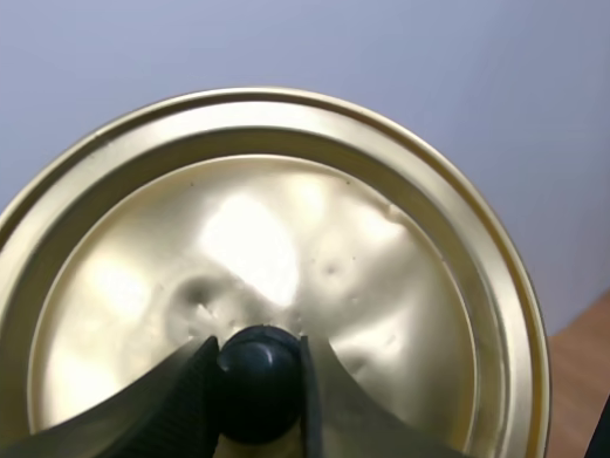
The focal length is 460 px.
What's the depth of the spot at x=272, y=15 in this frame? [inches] 13.2 inches
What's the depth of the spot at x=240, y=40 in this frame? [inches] 13.0 inches
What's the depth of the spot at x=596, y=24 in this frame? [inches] 19.3 inches
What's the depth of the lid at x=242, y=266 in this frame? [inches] 6.3 inches
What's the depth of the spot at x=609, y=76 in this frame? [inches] 20.6 inches
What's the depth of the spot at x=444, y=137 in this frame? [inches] 17.2 inches
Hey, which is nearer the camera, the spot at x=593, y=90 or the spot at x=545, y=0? the spot at x=545, y=0
